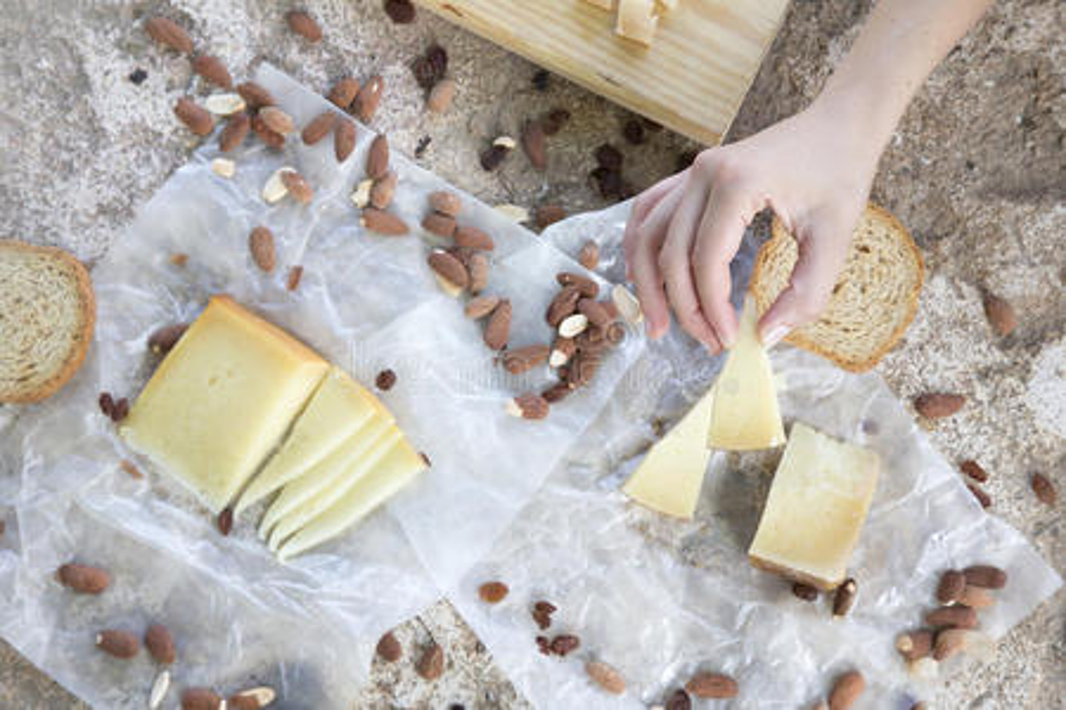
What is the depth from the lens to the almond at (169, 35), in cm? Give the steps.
Edge pixels: (146, 20), (194, 49)
True span parallel to the image plane ≈ 2.6 cm
Apparent span = √((194 - 146)² + (49 - 20)²) = 56 px
Focal length ≈ 1520 px
Distance from the camera = focal length · true span / apparent span = 1520 · 2.6 / 56 = 70.6 cm
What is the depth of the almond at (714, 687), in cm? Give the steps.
Edge pixels: (685, 685), (738, 687)
True span parallel to the image plane ≈ 2.5 cm
Apparent span = √((738 - 685)² + (687 - 685)²) = 53 px
Distance from the camera = focal length · true span / apparent span = 1520 · 2.5 / 53 = 71.7 cm
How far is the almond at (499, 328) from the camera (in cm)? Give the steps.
Edge pixels: (502, 299), (495, 350)
True span parallel to the image plane ≈ 2.5 cm
Apparent span = √((502 - 495)² + (350 - 299)²) = 51 px
Distance from the camera = focal length · true span / apparent span = 1520 · 2.5 / 51 = 74.5 cm
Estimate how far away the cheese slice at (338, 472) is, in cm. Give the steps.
Edge pixels: (258, 533), (398, 427)
True span parallel to the image plane ≈ 8.1 cm
Apparent span = √((398 - 258)² + (533 - 427)²) = 176 px
Distance from the camera = focal length · true span / apparent span = 1520 · 8.1 / 176 = 70.0 cm
